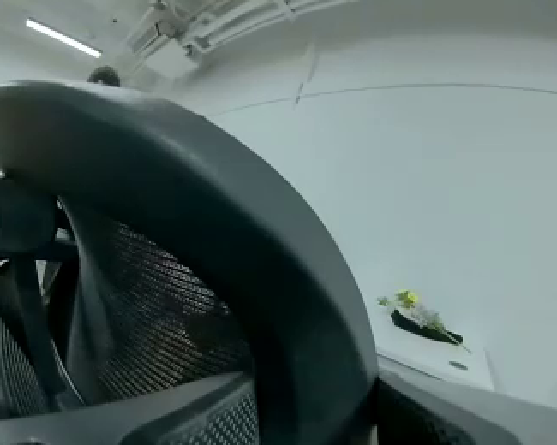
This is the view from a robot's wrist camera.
Is point column 403, row 367 more than 0.4m from where the picture was taken? Write 1 for yes and 0 for no.
1
Depth estimate for point column 323, row 214, please. Answer in metres.
1.75m.
how far is it point column 403, row 367 to point column 458, row 120
Answer in metres.
1.42m.
farther from camera: point column 419, row 50 than point column 160, row 47? Write 1 for yes and 0 for no.
0
Would you say point column 271, row 81 sits under 4m away from the camera? Write 1 for yes and 0 for no.
1
